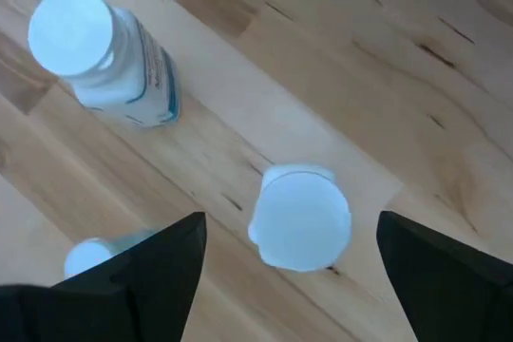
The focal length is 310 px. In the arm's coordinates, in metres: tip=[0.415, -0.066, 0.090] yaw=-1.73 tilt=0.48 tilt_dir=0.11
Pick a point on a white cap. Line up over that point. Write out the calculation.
White cap: pixel (301, 217)
Spot straight below the gripper: (296, 224)
Gap right in the picture ≈ 0.001 m
Gap up in the picture ≈ 0.003 m
Picture right, in the arm's axes = (cos(yaw), sin(yaw)) = (cos(-1.73), sin(-1.73)) = (-0.159, -0.987)
Picture up, in the arm's axes = (-sin(yaw), cos(yaw)) = (0.987, -0.159)
Move = gap right × picture right + gap up × picture up = 0.001 × (-0.159, -0.987) + 0.003 × (0.987, -0.159) = (0.003, -0.001) m
Target = tip + move = (0.415, -0.066) + (0.003, -0.001) = (0.418, -0.067) m
Distance to move = √(0.003² + (-0.001)²) = 0.003 m
Lined up to begin with (within 0.02 m)? 0.003 < 0.02, so yes
